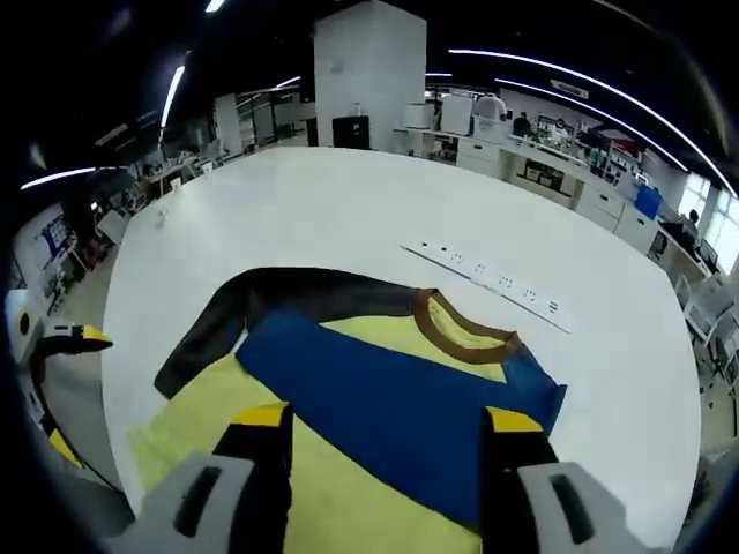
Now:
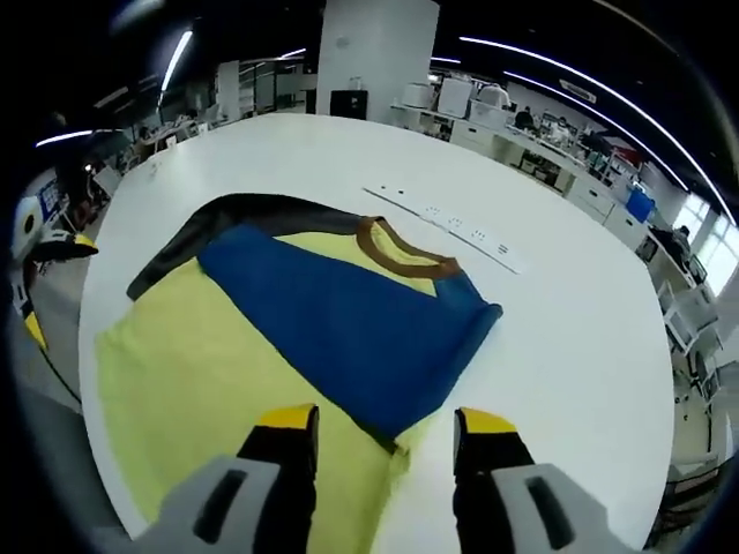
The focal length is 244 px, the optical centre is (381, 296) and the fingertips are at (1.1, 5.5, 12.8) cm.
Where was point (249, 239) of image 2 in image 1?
[294, 330]
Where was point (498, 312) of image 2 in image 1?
[565, 390]
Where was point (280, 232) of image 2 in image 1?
[324, 316]
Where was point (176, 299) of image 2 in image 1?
[219, 401]
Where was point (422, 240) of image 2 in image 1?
[478, 311]
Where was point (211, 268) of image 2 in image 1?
[256, 369]
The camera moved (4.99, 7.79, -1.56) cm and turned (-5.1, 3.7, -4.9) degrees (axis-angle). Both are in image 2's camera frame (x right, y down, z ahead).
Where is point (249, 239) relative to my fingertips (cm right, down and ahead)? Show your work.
Match in image 1: (294, 330)
Lens distortion: too large to triangulate
Depth by eye ≈ 27.1 cm
Right of the camera ≈ -16.8 cm
Down from the camera ≈ -7.2 cm
Offset = (right, down, depth) − fingertips = (-16.8, -7.2, 27.1) − (1.1, 5.5, 12.8) = (-17.9, -12.7, 14.3) cm
Is that point where the fingertips would close? no
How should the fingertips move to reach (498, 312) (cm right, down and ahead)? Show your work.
Match in image 1: (565, 390)
Lens distortion: too large to triangulate
Depth by eye ≈ 21.4 cm
Right of the camera ≈ 11.1 cm
Down from the camera ≈ 1.5 cm
Offset = (right, down, depth) − fingertips = (11.1, 1.5, 21.4) − (1.1, 5.5, 12.8) = (10.0, -4.0, 8.6) cm
Is that point where the fingertips would close? no
